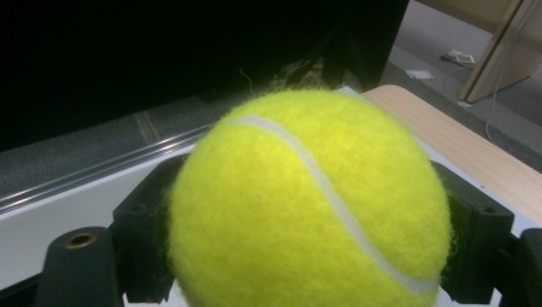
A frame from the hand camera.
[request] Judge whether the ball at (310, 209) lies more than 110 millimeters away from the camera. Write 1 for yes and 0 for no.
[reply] 0
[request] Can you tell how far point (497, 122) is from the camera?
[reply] 143.2 centimeters
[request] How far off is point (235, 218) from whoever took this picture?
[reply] 5.8 centimeters
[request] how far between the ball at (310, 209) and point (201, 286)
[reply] 2.8 centimeters
